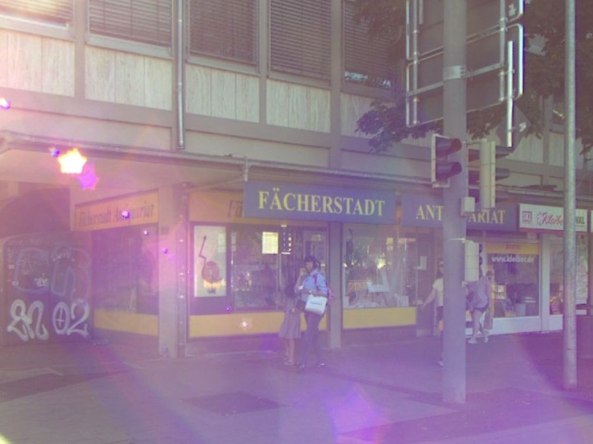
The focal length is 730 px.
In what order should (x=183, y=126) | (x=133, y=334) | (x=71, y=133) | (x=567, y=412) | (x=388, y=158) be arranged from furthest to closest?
(x=388, y=158)
(x=133, y=334)
(x=183, y=126)
(x=71, y=133)
(x=567, y=412)

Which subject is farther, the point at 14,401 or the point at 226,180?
the point at 226,180

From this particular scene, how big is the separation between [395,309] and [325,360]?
4515mm

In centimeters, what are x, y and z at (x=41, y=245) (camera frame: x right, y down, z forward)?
(-502, 43, 1382)

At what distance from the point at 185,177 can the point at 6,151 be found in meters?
3.35

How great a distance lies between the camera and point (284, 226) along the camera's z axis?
1457 centimetres

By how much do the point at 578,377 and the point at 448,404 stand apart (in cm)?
272

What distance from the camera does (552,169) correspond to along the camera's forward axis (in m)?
19.3

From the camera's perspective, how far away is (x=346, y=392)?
30.0 feet

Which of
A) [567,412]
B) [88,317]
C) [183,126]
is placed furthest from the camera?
[88,317]

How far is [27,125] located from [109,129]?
4.42 feet

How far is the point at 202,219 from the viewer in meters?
12.4

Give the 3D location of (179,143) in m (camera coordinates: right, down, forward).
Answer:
(-1.97, -1.26, 12.11)

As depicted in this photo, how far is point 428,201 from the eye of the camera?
45.3 feet

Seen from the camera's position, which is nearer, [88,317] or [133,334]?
[133,334]

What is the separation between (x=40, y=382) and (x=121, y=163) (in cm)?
317

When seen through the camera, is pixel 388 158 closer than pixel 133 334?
No

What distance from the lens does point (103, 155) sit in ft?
31.3

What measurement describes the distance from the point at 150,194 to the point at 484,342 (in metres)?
7.26

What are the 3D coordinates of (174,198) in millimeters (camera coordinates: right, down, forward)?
(-2071, -378, 12153)

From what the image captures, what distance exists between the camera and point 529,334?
17137 millimetres

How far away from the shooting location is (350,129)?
48.7ft

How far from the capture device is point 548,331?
17.4m
